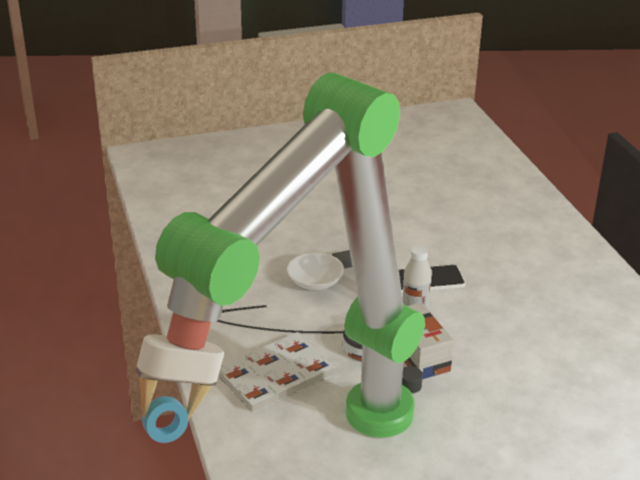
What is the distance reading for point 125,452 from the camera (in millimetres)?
2967

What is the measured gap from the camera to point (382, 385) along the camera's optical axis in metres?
1.751

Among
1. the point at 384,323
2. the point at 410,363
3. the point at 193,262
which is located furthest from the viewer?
the point at 410,363

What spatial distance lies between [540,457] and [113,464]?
1.504m

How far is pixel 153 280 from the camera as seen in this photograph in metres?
2.143

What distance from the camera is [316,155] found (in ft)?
4.505

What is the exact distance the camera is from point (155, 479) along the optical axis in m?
2.886

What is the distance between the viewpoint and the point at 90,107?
4660mm

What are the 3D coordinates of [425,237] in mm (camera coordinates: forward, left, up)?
(2279, -219, 5)

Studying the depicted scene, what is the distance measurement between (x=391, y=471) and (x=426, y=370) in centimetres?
23.3

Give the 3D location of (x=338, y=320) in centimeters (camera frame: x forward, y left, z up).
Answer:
(204.3, -3.4, -15.0)

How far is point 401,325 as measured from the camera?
5.468ft

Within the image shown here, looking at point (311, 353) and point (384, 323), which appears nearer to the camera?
point (384, 323)

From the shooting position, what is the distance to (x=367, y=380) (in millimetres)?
1760

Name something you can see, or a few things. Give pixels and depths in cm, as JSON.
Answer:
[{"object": "bowl", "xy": [315, 270], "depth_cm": 216.8}]

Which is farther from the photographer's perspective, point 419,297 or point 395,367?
point 419,297

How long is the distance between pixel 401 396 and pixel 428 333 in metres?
0.138

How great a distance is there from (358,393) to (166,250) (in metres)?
0.614
